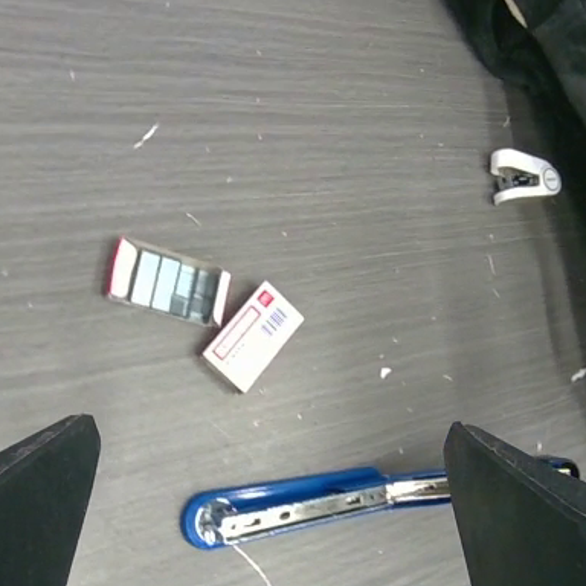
How far ahead of the fingertips is the red-and-white box at x=251, y=336, measured along the gripper's pointing direction?
A. 37.6 centimetres
B. 18.1 centimetres
Answer:
B.
Is the staples at x=168, y=284 less than 33 centimetres away from the gripper tips or not?
A. No
B. Yes
Answer:
B.
What is the remaining forward travel for the fingers to reach the open tray at x=121, y=267?
A. 19.3 centimetres
B. 12.0 centimetres
Answer:
A.
